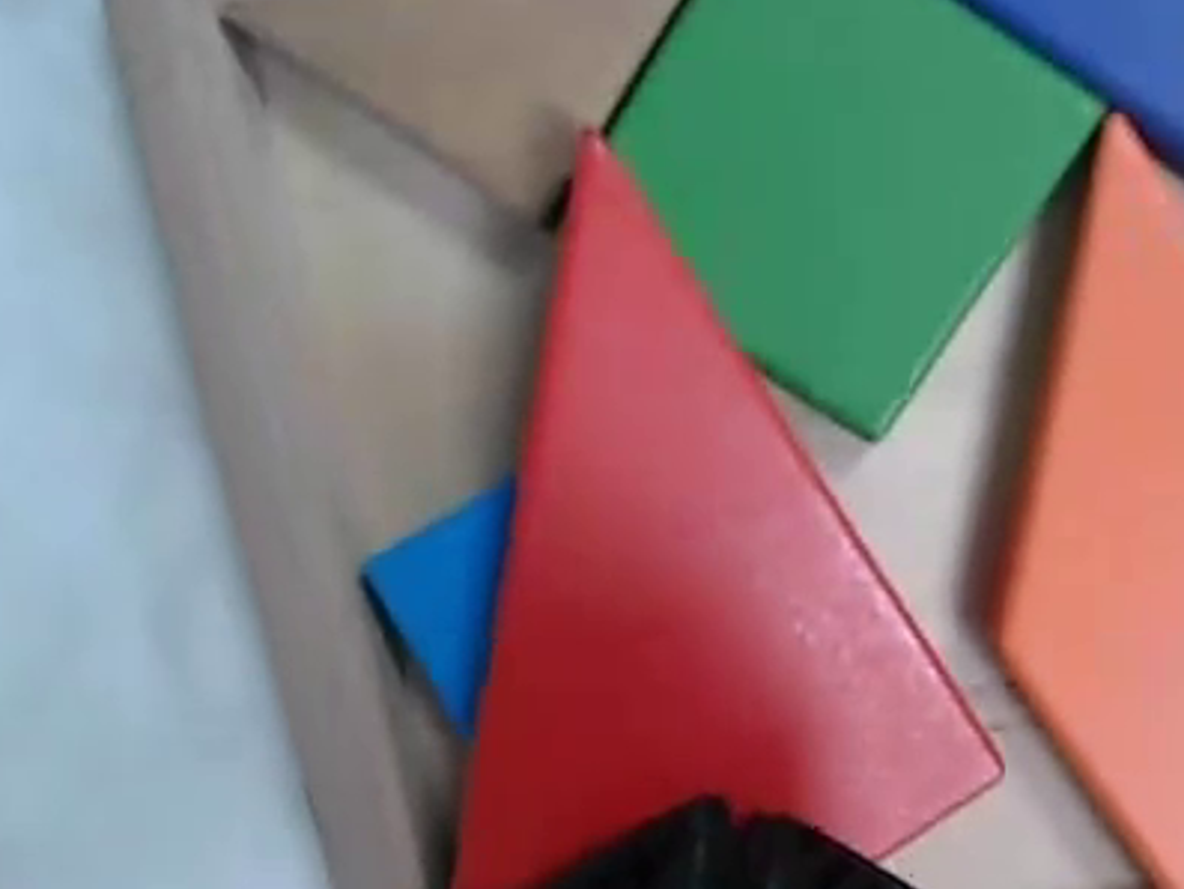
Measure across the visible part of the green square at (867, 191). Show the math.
True size: about 3.6 cm
Endpoints: (660, 48), (989, 275)
Apparent size = sqrt((989 - 660)^2 + (275 - 48)^2) = 400 px
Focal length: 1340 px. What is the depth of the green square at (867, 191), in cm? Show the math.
Distance from the camera = focal length * true size / apparent size = 1340 * 3.6 / 400 = 12.1 cm
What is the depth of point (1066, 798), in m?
0.141
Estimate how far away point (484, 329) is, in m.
0.136
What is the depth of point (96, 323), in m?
0.139
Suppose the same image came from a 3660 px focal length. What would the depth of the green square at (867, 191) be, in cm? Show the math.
Distance from the camera = focal length * true size / apparent size = 3660 * 3.6 / 400 = 32.9 cm
